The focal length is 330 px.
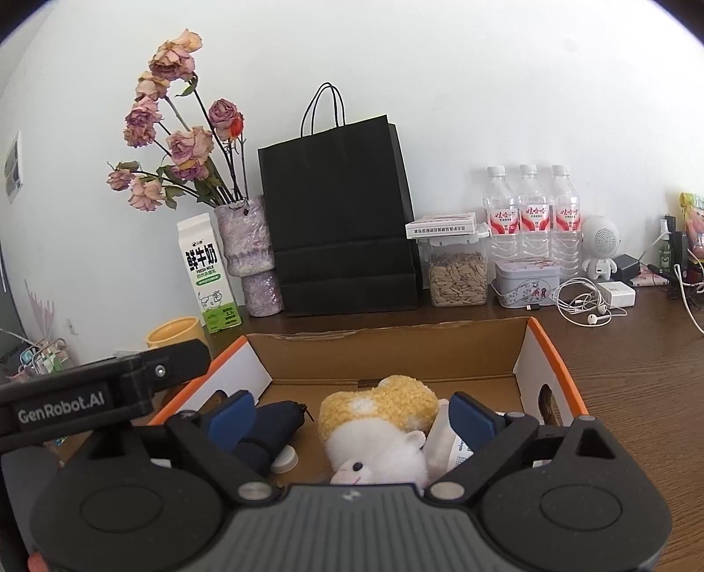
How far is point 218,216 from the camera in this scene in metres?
0.568

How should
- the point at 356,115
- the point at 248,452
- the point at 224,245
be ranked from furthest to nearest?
the point at 224,245
the point at 356,115
the point at 248,452

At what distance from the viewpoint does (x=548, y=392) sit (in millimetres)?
226

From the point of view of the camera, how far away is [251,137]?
60.2cm

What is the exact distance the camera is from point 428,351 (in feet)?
1.079

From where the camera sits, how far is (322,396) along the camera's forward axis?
0.356m

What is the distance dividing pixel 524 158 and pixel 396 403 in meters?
0.510

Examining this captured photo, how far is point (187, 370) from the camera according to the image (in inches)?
5.38

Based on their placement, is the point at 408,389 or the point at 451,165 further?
the point at 451,165

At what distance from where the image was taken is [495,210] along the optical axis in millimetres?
506

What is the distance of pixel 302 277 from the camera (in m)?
0.585

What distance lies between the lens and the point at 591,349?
0.324 meters

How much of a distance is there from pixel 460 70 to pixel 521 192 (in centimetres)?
25.5

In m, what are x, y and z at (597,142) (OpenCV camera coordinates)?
(0.460, -0.329, 0.418)

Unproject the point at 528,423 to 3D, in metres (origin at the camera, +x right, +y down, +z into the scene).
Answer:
(0.049, 0.030, 0.079)

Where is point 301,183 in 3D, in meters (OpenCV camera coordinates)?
(-0.087, -0.228, 0.521)

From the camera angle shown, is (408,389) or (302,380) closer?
(408,389)

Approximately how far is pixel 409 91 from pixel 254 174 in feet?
1.188

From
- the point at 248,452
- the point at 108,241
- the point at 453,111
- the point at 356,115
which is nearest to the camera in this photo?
the point at 248,452

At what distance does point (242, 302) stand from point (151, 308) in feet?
1.460

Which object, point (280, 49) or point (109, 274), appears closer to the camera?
point (280, 49)

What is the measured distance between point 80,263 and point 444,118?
4.381 ft

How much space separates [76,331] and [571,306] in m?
1.821
